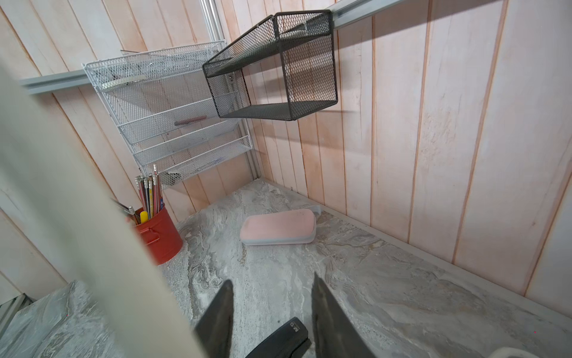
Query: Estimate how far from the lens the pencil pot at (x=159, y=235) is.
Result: About 18.6in
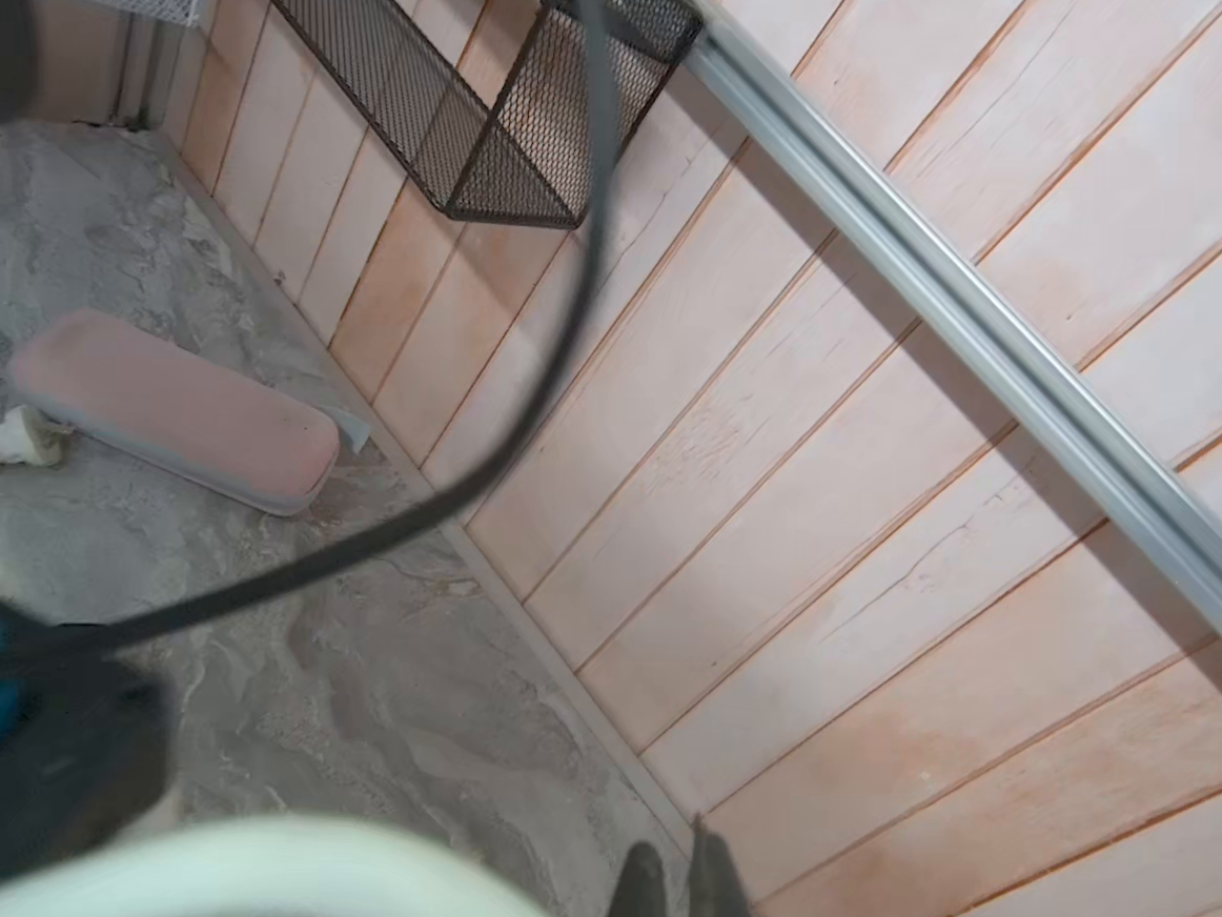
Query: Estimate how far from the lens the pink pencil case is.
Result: About 16.5in
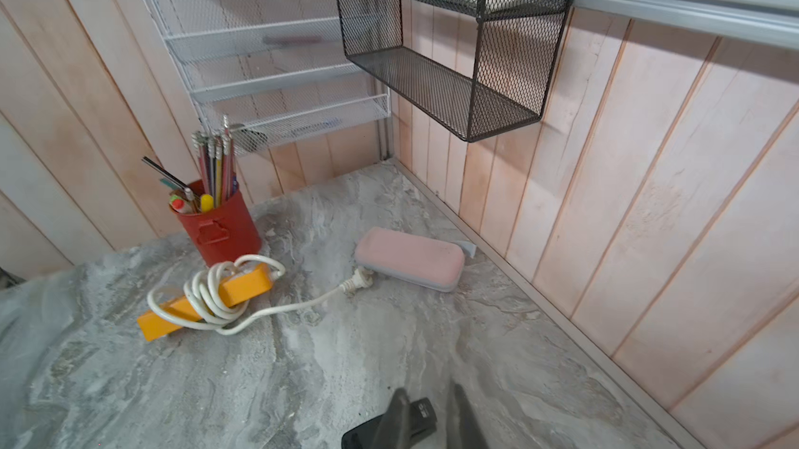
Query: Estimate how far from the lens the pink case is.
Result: About 19.6in
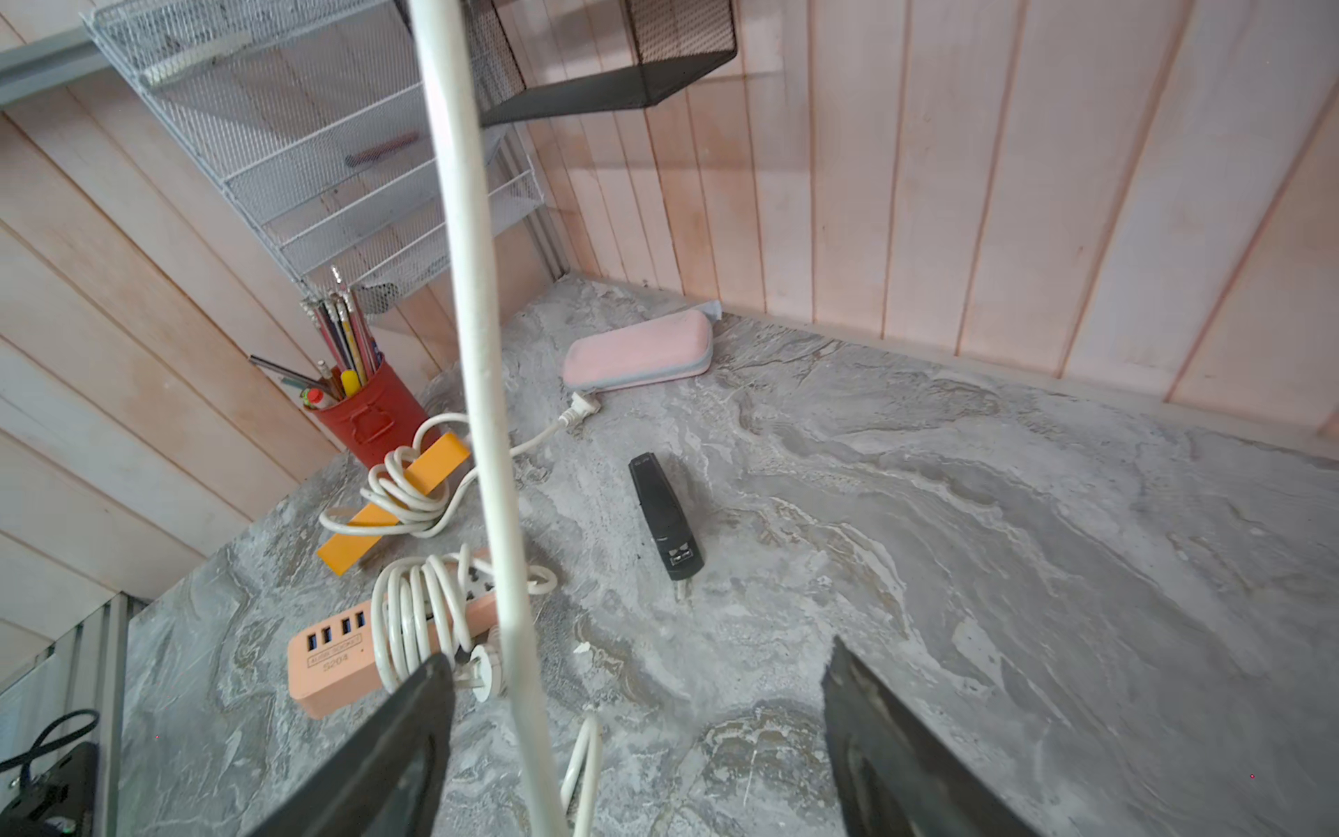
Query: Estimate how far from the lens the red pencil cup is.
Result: About 20.1in
